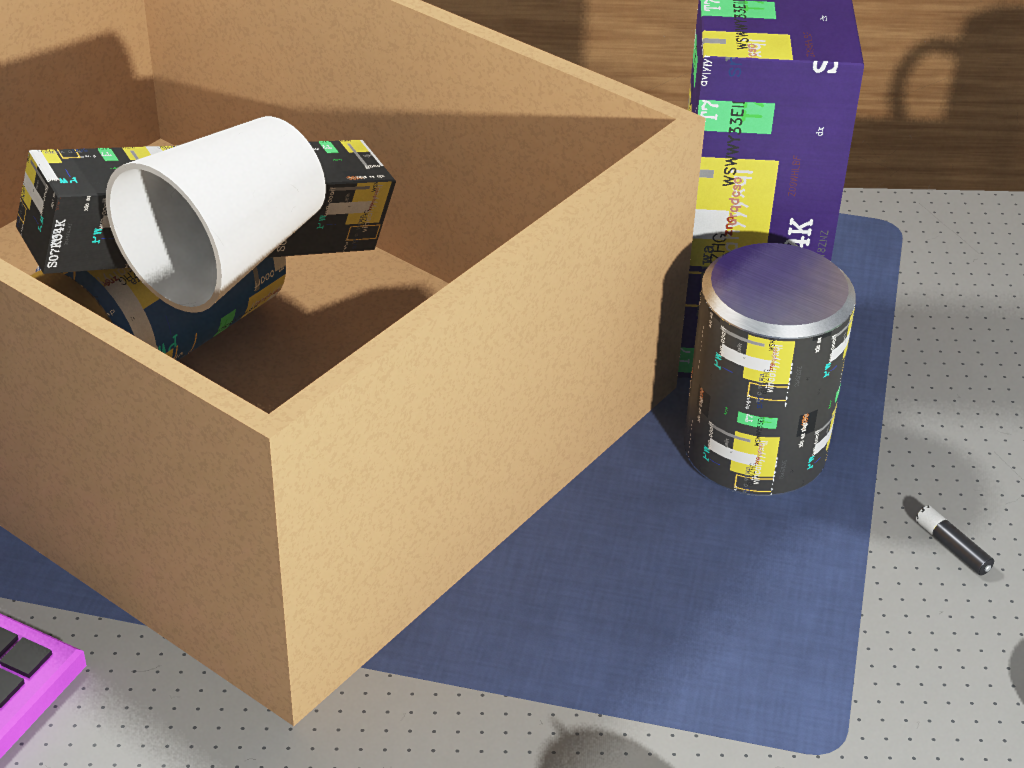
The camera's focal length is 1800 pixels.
Query: please estimate depth for the cup at [231, 199]
Result: 81.8 centimetres
Query: Is it the point at [238, 519] or the can at [767, 367] that's closer to the camera?
Result: the point at [238, 519]
Query: How far away from the viewer does the box at [769, 129] sit?
Result: 87.9 centimetres
Query: Is the point at [1012, 750] in excess of 60 centimetres from the lens?
Result: yep
